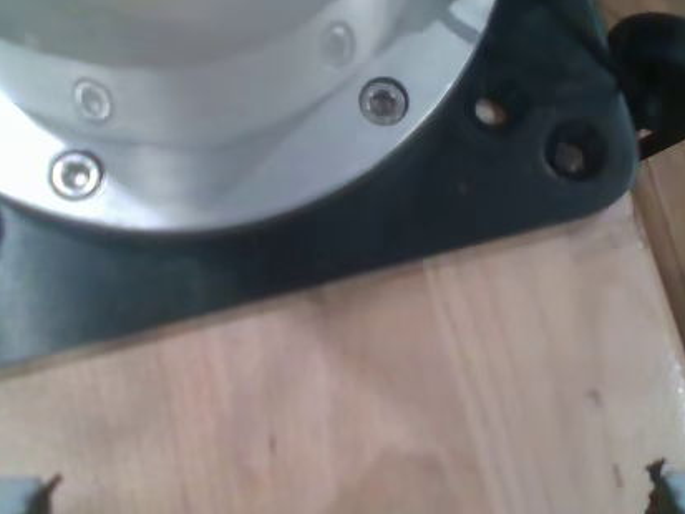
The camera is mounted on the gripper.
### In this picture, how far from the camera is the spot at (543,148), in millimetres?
187

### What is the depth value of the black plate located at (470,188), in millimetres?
185

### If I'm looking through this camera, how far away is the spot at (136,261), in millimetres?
170

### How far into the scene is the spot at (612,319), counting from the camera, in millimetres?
187

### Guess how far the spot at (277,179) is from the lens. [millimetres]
165

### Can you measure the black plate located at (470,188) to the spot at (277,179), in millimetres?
39

